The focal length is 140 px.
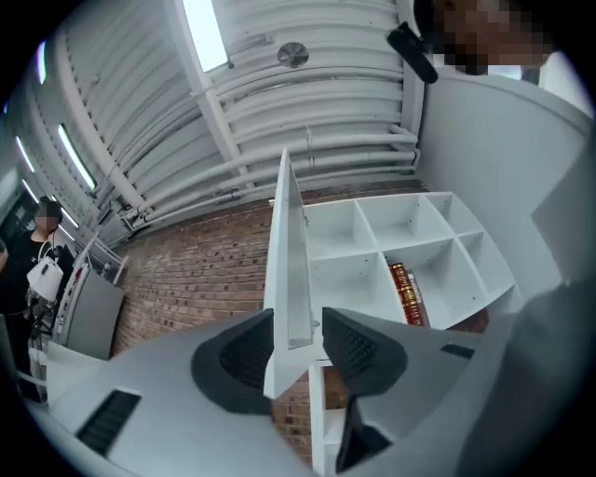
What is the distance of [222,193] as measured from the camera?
136.6 centimetres

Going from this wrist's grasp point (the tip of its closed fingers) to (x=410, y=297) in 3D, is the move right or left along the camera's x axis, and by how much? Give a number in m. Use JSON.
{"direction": "right", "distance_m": 0.399}

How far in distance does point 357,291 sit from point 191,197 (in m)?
1.80

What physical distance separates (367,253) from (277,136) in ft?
4.73

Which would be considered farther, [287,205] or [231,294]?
[231,294]

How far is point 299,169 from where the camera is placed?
1150 mm

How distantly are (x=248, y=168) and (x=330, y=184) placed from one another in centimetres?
93.4

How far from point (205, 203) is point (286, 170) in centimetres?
142.4

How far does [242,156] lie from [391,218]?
1248 mm

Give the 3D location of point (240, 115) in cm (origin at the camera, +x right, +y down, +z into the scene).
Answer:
(-56.7, -120.8, 106.5)

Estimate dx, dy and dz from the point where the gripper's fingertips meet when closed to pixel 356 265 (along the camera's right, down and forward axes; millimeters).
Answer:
(231, 64, 445)

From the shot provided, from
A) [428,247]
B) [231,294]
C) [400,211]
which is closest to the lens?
[428,247]

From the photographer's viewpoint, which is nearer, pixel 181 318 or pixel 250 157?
pixel 181 318

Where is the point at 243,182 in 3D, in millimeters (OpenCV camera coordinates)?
(-526, -534, 1246)

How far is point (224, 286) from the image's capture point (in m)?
0.87

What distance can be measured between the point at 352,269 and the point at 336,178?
3.382ft

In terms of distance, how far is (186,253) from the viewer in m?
1.16

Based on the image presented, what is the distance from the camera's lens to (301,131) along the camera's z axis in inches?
48.82

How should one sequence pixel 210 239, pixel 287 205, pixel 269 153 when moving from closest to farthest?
pixel 287 205 < pixel 269 153 < pixel 210 239

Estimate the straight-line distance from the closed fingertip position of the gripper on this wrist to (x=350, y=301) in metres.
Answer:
0.59

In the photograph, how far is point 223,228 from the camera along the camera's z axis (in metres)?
1.27

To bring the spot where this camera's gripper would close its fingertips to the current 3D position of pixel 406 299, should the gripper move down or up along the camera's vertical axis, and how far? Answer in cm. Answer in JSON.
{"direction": "down", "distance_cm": 17.0}

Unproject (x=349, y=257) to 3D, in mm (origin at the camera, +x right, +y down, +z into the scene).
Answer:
(190, 74, 504)

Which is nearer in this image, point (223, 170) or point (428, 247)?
point (428, 247)

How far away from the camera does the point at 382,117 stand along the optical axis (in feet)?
3.44

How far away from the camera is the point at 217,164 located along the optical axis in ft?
4.77

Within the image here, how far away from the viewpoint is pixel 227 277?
0.91 metres
